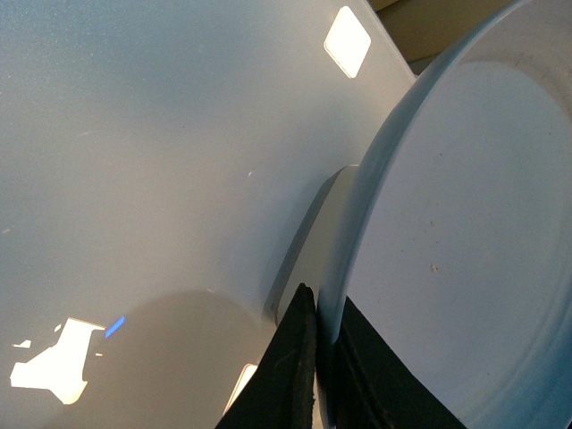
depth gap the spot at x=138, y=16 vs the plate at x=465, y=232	17.3 cm
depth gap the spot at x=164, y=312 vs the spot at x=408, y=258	21.8 cm
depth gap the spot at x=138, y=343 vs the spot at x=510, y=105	19.4 cm
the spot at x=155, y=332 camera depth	34.3 cm
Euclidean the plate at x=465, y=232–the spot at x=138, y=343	30.5 cm
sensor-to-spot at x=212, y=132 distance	36.9 cm
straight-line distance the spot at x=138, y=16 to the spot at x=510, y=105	31.4 cm
